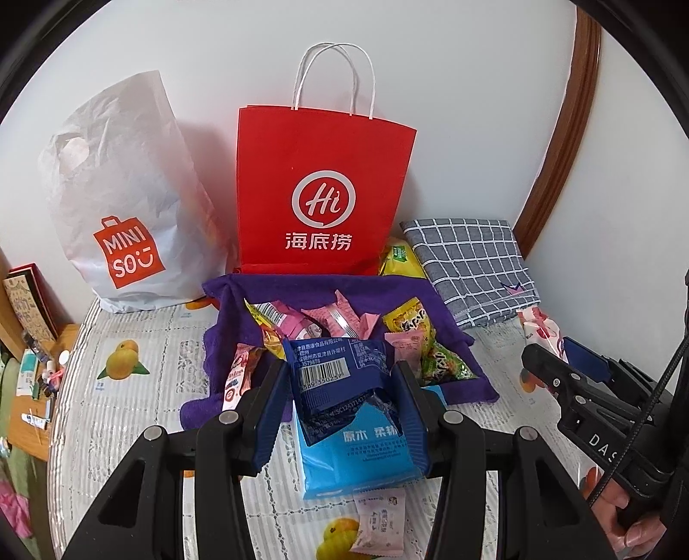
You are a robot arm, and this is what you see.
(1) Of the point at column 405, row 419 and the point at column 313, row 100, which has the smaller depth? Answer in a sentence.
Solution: The nearer to the camera, of the point at column 405, row 419 and the point at column 313, row 100, is the point at column 405, row 419.
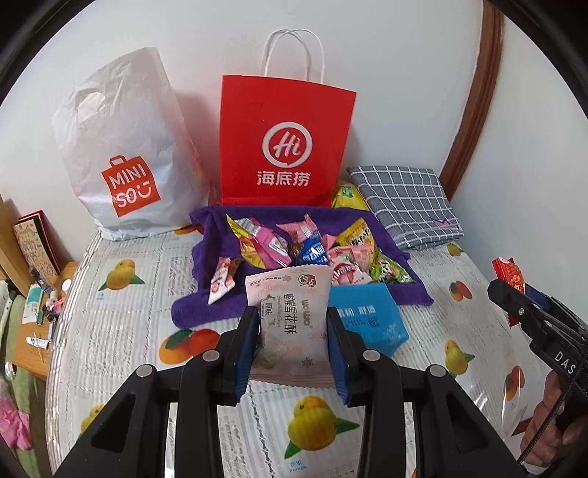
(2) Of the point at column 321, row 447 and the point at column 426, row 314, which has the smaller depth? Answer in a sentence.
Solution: The nearer to the camera, of the point at column 321, row 447 and the point at column 426, row 314, is the point at column 321, row 447.
